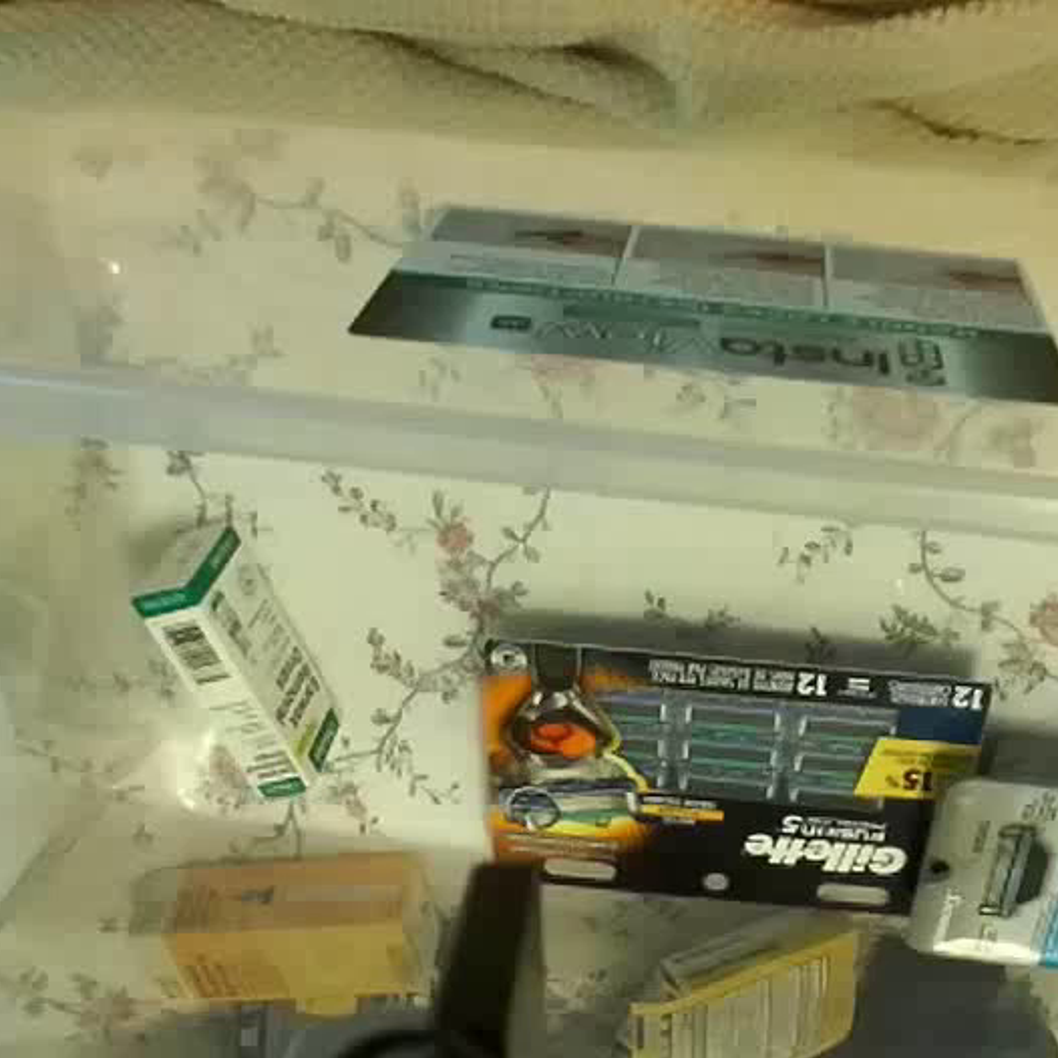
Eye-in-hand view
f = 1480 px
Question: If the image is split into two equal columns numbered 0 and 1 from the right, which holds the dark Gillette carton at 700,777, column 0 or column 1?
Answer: column 0

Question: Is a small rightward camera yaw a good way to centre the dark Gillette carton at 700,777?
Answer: yes

